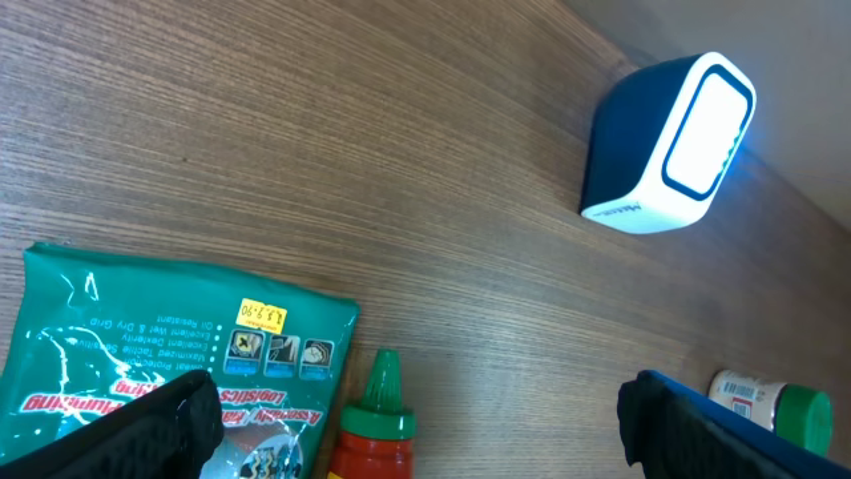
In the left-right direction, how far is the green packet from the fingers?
Left 121 mm.
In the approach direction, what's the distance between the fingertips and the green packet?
72 mm.
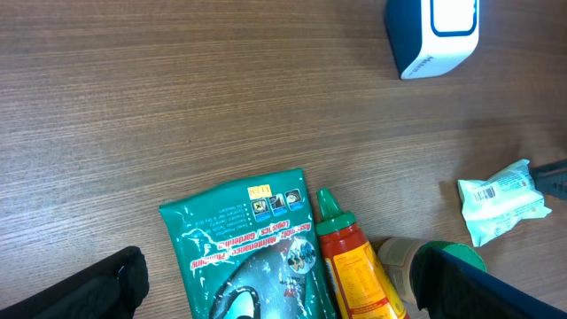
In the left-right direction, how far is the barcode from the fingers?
Right 248 mm.
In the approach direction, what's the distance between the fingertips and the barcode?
230 mm.
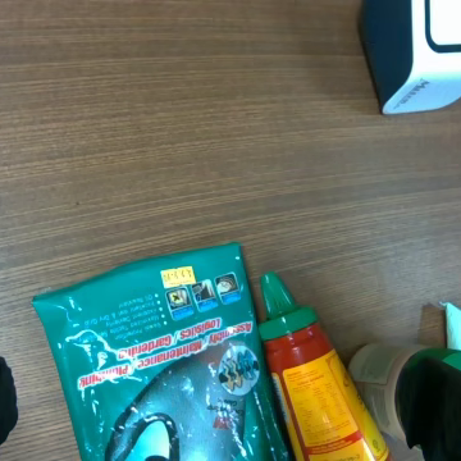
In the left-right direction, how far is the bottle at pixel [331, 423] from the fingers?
Right 73 mm.
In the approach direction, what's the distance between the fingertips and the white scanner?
280 mm.
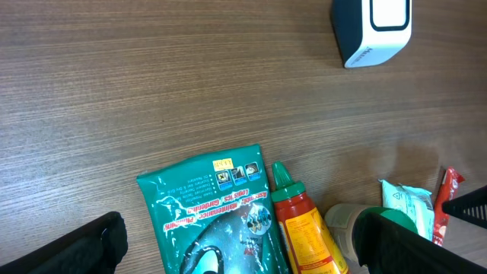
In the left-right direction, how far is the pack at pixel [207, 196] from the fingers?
Left 39 mm.
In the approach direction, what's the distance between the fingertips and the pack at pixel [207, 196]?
137 mm.
